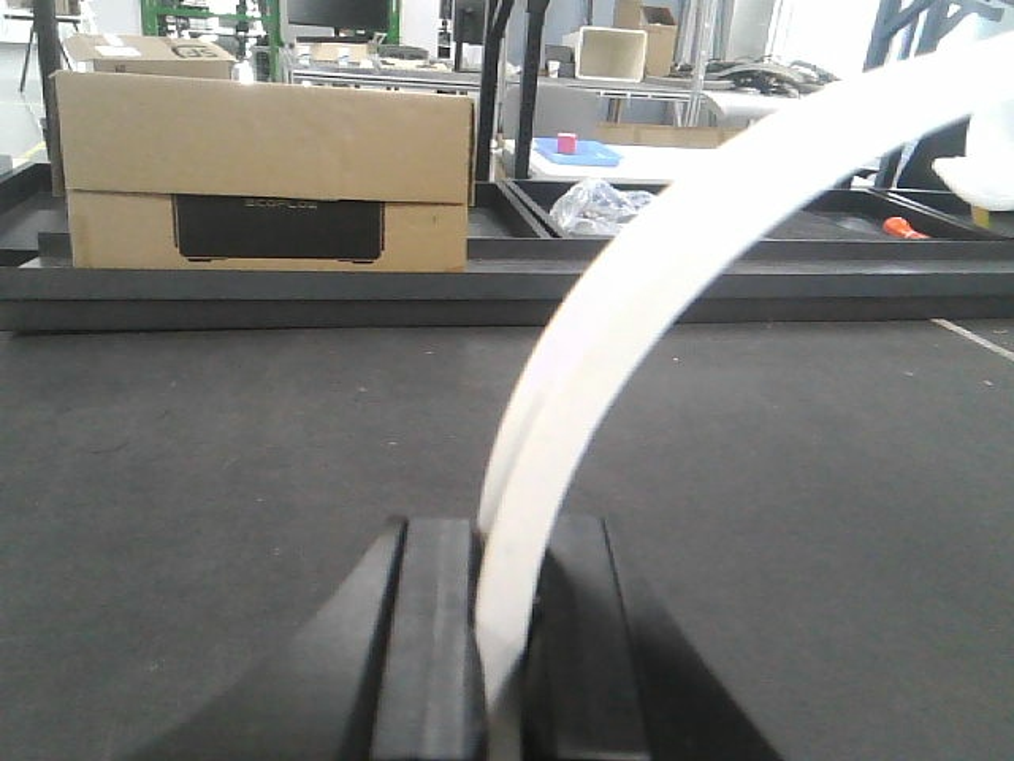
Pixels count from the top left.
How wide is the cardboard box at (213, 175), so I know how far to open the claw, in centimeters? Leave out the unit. 20.8
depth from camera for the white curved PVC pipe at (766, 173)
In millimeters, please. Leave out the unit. 84
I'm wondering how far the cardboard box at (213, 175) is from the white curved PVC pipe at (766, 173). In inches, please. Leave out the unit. 34.9
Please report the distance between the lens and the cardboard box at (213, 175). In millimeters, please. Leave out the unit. 885
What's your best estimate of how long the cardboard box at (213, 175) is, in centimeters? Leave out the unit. 44.0
